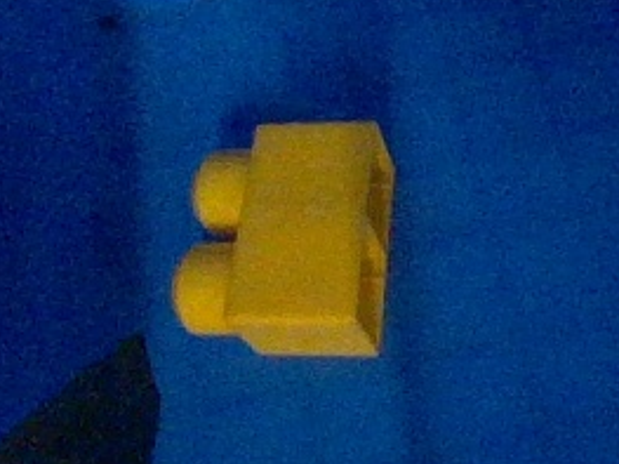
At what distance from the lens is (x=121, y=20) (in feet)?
1.20

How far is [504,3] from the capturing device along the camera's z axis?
32.4 cm

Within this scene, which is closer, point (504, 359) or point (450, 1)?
point (504, 359)

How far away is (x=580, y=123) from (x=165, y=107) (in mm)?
146

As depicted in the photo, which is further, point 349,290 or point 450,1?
point 450,1

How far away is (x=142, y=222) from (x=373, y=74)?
91mm

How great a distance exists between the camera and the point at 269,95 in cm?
33.4

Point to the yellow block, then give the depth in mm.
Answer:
(290,241), 266 mm

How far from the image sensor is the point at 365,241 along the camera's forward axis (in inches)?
10.43

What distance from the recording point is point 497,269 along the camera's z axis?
0.28 metres

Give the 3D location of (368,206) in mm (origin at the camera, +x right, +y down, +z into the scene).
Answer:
(17, -8, 273)

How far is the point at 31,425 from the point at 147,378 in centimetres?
1.5

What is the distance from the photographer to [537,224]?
288 mm

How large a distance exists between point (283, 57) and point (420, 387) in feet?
0.43

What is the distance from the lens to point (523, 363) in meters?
0.27

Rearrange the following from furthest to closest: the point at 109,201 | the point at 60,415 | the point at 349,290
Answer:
the point at 109,201 → the point at 349,290 → the point at 60,415

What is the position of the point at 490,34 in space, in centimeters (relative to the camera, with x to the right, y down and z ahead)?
(6.2, -6.8, 32.0)

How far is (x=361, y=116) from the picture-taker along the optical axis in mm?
321
